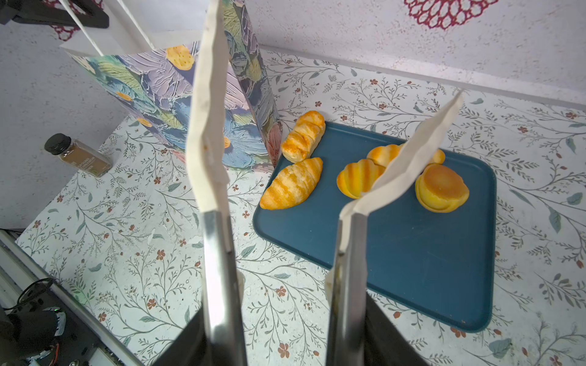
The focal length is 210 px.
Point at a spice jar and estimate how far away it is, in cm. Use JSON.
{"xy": [78, 155], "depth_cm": 44.3}
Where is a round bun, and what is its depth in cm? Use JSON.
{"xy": [440, 188], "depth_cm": 31.0}
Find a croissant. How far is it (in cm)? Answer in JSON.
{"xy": [291, 184], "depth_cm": 36.6}
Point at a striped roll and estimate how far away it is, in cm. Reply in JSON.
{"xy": [303, 136], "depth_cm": 41.1}
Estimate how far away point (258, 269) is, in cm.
36.0
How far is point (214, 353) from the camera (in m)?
0.06
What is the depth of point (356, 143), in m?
0.43
